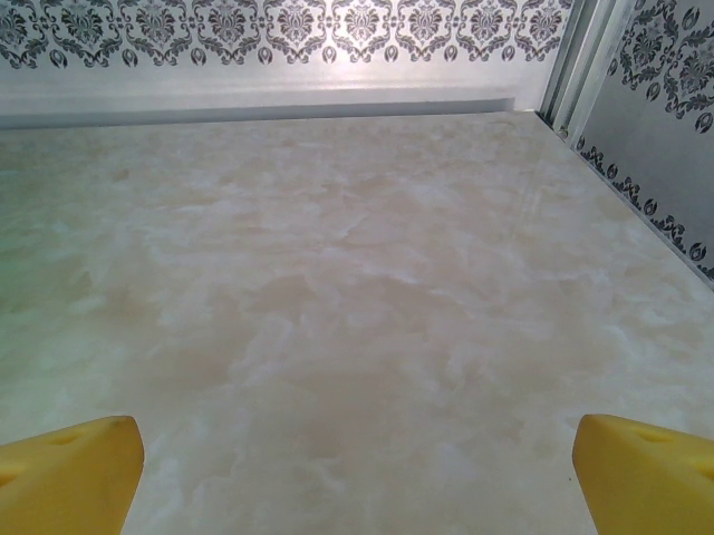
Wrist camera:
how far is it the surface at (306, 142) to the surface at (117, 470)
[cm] Roughly 32.4 cm
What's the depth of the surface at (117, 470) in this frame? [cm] Roughly 8.4 cm
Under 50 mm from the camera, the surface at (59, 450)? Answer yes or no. No
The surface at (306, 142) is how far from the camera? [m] Roughly 0.372 m
